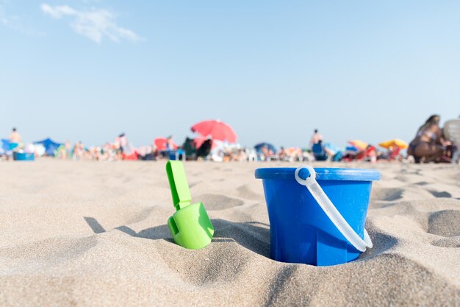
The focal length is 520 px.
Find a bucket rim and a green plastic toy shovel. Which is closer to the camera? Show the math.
Bucket rim: at (320, 173), depth ≈ 71.0 cm
Green plastic toy shovel: at (187, 213), depth ≈ 80.9 cm
Depths: 71.0 < 80.9
Closer to the camera: bucket rim
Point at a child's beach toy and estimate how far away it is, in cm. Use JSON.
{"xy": [317, 213], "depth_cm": 72.7}
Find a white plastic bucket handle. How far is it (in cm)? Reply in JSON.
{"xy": [332, 210], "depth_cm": 71.7}
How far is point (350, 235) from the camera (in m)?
0.733
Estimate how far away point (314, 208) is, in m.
0.727
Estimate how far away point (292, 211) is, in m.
0.745
